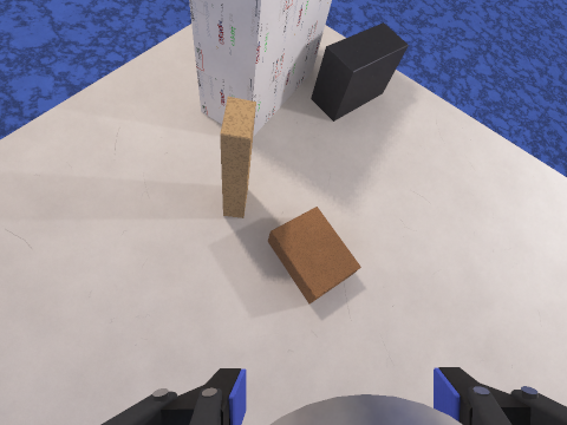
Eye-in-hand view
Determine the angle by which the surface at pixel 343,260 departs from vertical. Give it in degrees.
90°
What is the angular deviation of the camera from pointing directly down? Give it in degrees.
28°
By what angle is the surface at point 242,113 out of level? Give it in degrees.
0°
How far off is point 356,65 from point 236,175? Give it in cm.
20.1 centimetres
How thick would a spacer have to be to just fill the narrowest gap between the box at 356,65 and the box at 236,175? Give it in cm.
15.5 centimetres
